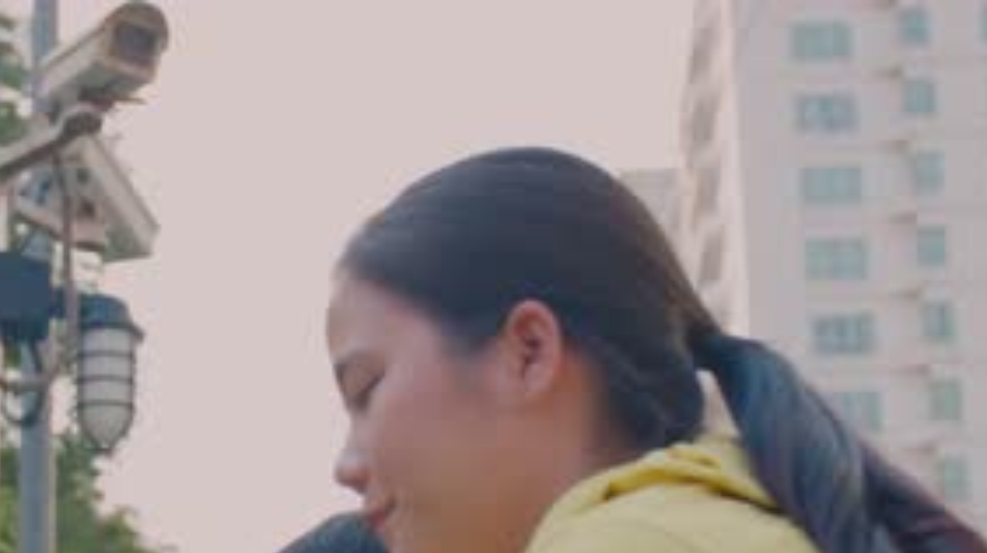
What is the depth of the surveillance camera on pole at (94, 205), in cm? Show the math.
Opposite edges: (71, 143), (142, 259)
True span ≈ 31.0 cm
Span in pixels = √((142 − 71)² + (259 − 143)²) = 136 px
Focal length ≈ 2430 px
Distance from the camera = focal length × true span / span in pixels = 2430 × 31.0 / 136 = 553.9 cm
